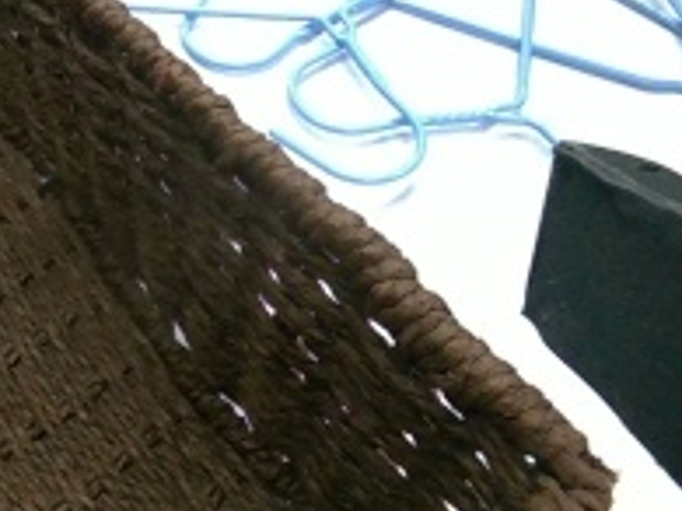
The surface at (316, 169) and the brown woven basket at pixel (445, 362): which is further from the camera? surface at (316, 169)
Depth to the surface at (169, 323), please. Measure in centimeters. 23.7
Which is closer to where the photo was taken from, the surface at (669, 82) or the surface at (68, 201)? surface at (68, 201)
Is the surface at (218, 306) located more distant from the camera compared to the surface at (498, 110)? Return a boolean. false
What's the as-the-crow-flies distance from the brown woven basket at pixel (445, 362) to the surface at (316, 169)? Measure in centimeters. 18.9
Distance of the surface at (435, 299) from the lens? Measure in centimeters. 13.2
